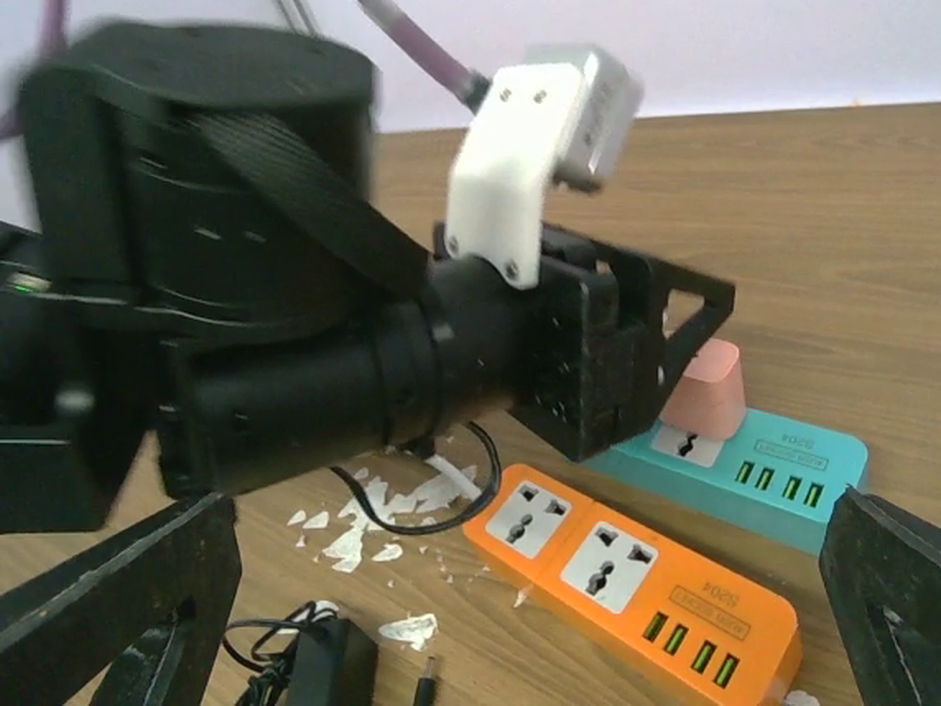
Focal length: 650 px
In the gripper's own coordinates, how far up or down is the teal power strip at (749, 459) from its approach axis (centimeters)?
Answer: down: 12.5
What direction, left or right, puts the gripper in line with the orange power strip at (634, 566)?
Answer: right
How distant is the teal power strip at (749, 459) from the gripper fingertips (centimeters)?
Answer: 23.6
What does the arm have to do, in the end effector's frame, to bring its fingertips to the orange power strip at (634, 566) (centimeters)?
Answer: right: 4.6, down: 15.2, forward: 13.2
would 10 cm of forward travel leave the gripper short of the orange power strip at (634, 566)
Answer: Yes
